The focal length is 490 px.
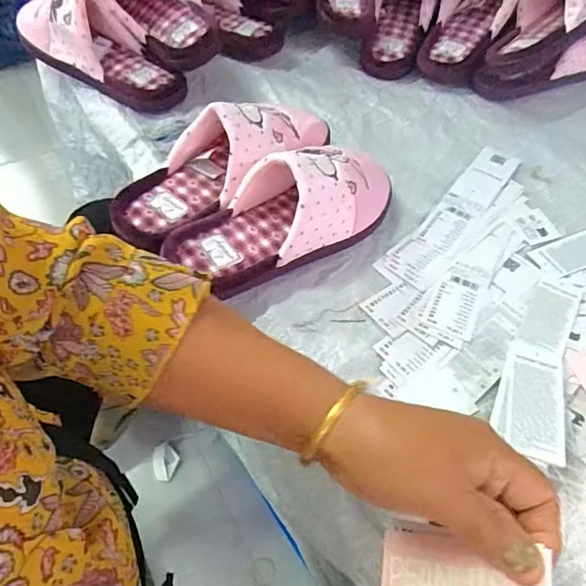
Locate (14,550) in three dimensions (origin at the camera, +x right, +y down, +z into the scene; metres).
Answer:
(-0.125, 0.116, 0.221)

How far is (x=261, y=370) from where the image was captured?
0.936ft

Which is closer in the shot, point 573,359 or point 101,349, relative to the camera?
point 101,349

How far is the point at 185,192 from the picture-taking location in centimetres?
45.7

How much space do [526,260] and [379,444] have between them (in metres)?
0.30

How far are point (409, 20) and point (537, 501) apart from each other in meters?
0.65

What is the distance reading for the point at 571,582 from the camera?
0.30 m

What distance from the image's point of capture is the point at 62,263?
0.912 ft

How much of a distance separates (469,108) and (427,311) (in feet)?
1.09

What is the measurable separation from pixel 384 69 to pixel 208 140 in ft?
1.02

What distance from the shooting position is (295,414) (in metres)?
0.28

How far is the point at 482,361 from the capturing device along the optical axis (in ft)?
1.30

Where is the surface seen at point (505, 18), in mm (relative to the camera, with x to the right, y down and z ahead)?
(264, -341, 594)

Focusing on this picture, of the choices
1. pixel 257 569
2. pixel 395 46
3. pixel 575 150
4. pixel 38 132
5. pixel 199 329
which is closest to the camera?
pixel 199 329

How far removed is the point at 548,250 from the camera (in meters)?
0.48

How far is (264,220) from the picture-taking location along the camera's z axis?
0.45 m

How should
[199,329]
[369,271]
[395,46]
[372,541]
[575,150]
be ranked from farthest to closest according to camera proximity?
[395,46]
[575,150]
[369,271]
[372,541]
[199,329]

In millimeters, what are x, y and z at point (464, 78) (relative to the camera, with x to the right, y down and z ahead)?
(218, -273, 610)

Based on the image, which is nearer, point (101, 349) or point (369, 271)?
point (101, 349)

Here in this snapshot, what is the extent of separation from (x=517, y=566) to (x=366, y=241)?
0.983ft

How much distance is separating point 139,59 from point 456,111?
39.2 centimetres

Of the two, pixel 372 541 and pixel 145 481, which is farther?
pixel 145 481

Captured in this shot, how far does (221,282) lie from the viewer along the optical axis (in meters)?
0.40
